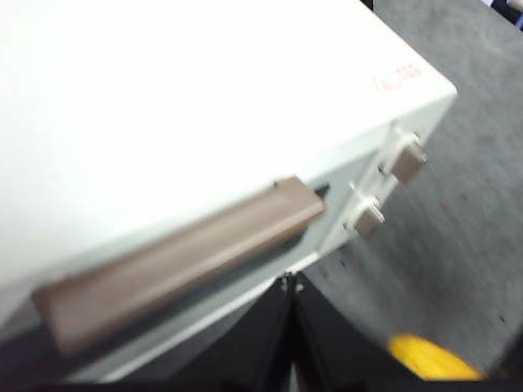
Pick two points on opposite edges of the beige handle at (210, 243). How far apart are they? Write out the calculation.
Actual size ≈ 13.5 cm
Opposite edges: (48, 325), (313, 192)
Apparent size = √((313 − 48)² + (325 − 192)²) = 297 px
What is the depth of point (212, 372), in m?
0.081
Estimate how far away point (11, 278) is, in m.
0.178
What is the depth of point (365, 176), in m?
0.346
